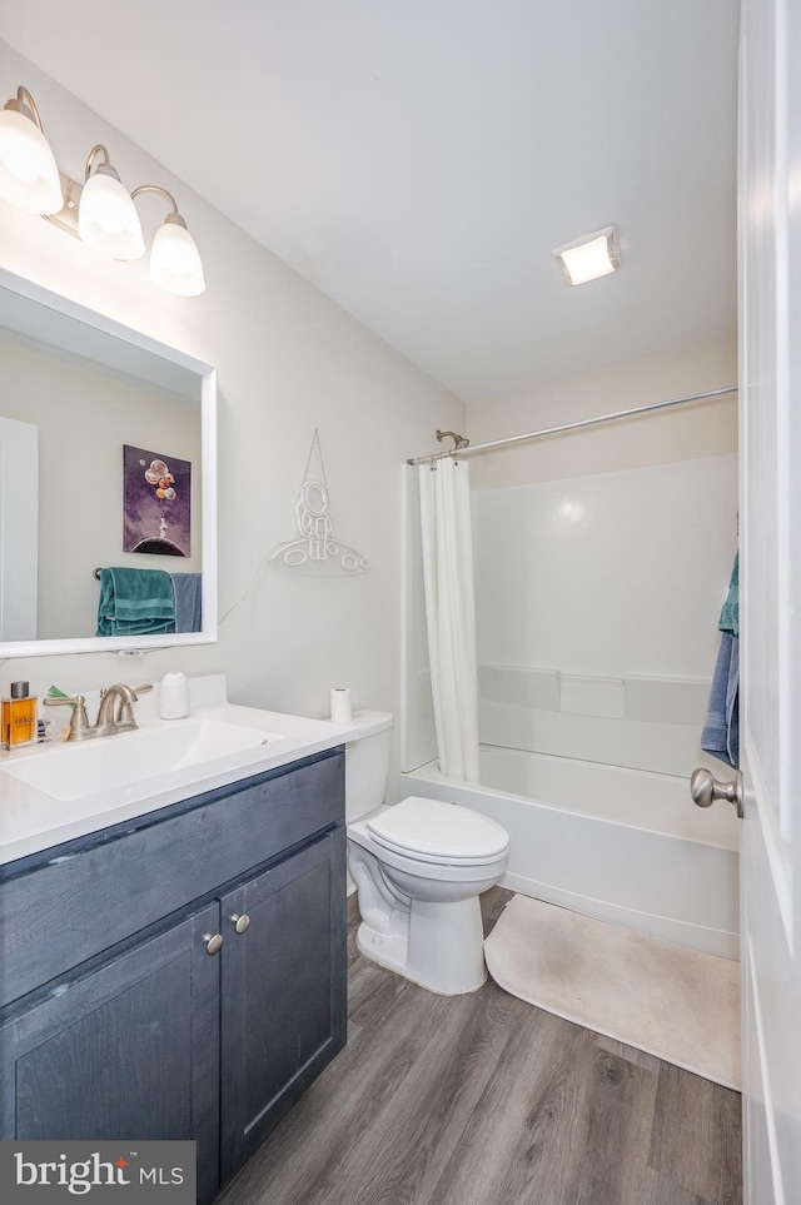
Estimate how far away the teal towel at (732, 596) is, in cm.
134.1
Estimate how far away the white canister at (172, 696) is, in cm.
137.7
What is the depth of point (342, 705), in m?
1.886
